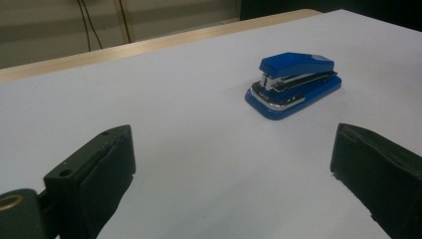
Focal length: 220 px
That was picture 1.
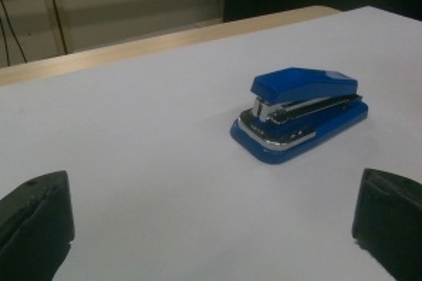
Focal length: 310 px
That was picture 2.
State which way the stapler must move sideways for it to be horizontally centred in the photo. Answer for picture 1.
Left.
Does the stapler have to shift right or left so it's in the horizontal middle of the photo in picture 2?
Left.
